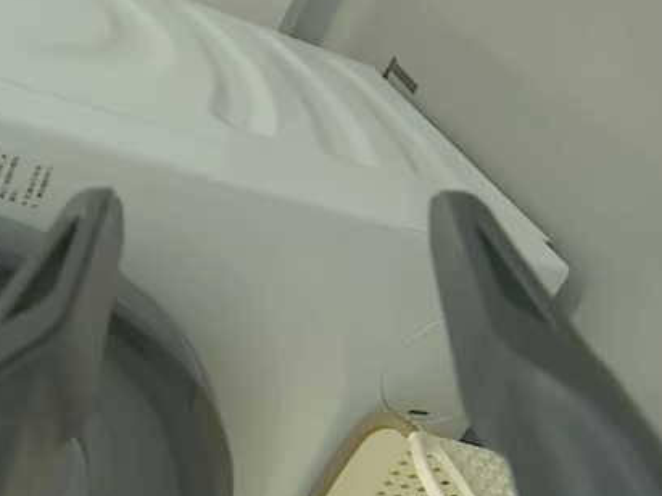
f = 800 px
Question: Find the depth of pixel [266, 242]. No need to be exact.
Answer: I'd estimate 47 centimeters.

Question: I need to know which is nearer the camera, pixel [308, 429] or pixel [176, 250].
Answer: Pixel [176, 250] is closest.

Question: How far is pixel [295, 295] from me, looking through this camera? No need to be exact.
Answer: 50 centimeters.

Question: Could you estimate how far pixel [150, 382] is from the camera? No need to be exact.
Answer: Roughly 47 centimeters.

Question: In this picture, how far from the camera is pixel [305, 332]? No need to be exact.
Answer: I'd say 52 centimeters.

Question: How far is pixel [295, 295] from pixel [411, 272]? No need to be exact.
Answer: It's about 7 centimeters.

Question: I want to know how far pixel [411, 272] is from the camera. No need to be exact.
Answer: Depth: 51 centimeters.

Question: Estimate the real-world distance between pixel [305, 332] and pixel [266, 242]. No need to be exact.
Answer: That's roughly 8 centimeters.

